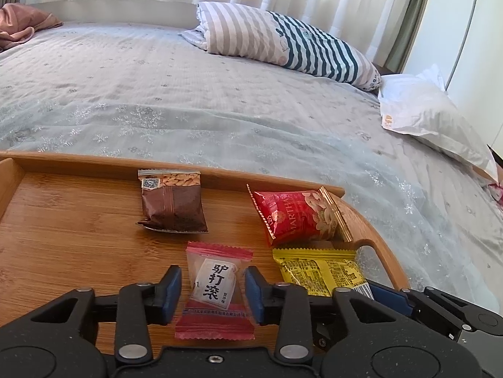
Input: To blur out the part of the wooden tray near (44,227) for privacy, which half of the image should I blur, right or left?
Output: left
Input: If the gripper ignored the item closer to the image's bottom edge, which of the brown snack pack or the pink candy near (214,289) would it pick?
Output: the brown snack pack
